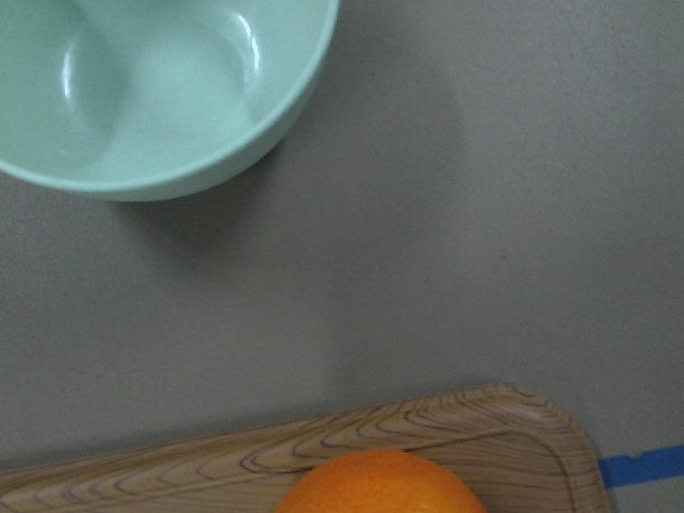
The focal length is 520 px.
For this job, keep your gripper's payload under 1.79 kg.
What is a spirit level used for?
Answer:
It is used to check whether a surface is perfectly horizontal or vertical.
how far away is the orange seen at (381, 491) from the camera in this shot
Answer:
Approximately 13.2 cm
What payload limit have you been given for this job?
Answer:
1.79 kg
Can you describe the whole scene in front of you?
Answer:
I'm looking down at a plain grey surface with a shiny pale green bowl, partly cut off, at the top left. Along the bottom is a wood-grain tray with a rounded corner, and a round orange object, only partly in view, sits on it. A strip of blue tape runs from near the tray to the right edge.
Estimate the camera's range to the point at (437, 77).
Answer:
Approximately 21.1 cm
How far is the point at (19, 70) from me, looking through this camera?
Answer:
Approximately 18.3 cm
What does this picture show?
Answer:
It shows a pale green bowl on a grey surface, with a wood-patterned tray holding a round orange object at the bottom edge.
